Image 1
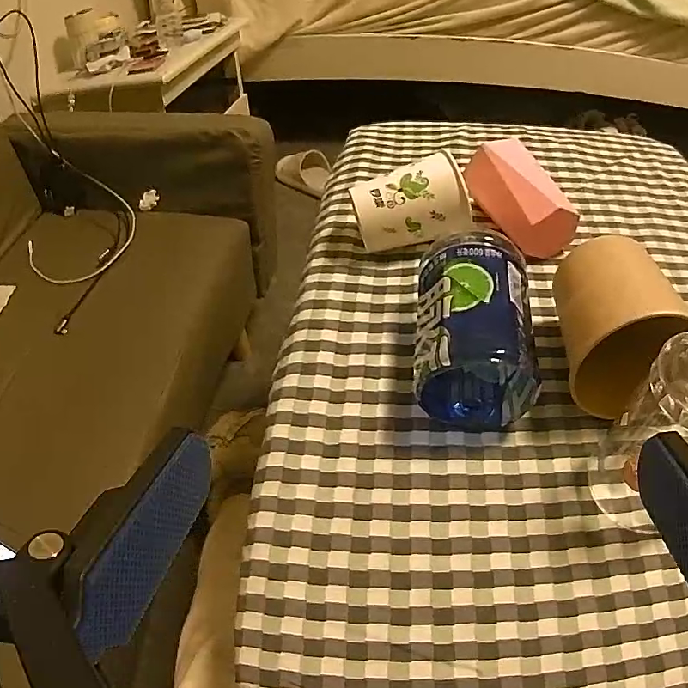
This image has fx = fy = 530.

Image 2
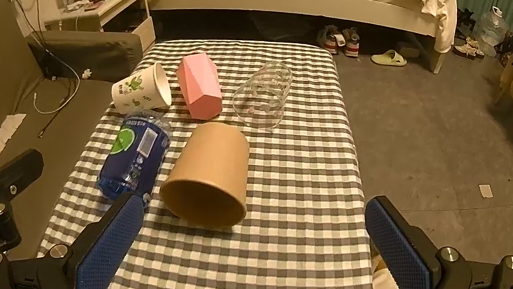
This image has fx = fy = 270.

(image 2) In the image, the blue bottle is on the left.
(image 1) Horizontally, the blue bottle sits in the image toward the right.
